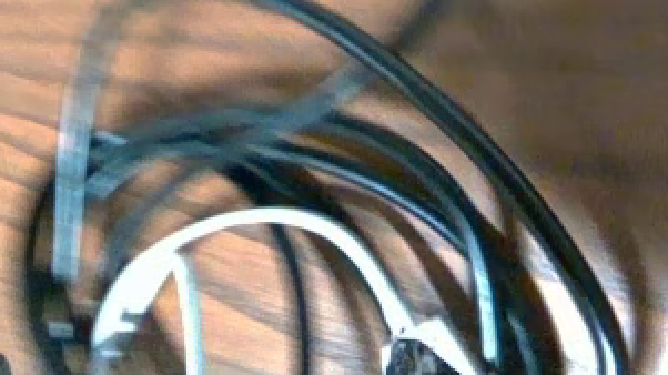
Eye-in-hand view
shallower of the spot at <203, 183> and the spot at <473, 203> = spot at <473, 203>
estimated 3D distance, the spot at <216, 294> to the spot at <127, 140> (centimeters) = 4.5
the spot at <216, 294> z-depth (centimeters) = 16.9
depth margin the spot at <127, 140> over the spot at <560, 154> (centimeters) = 5.1
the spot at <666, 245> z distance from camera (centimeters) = 12.0
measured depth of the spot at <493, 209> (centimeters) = 13.3
